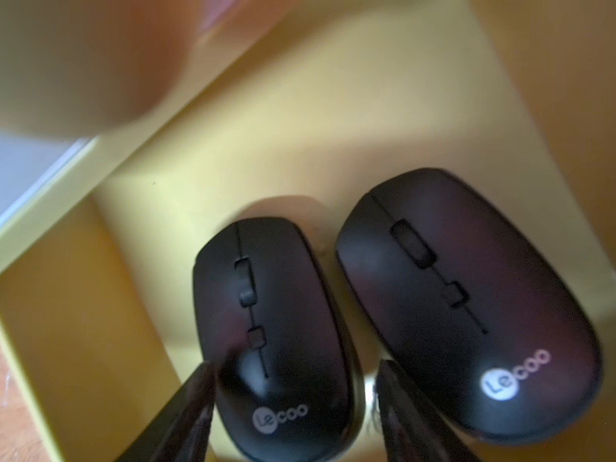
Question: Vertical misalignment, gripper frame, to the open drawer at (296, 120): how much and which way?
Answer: 7.6 cm up

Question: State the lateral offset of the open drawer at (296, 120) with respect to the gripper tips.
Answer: 0.2 cm left

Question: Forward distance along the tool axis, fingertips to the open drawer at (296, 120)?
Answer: 6.7 cm

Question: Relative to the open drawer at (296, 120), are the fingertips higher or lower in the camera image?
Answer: lower

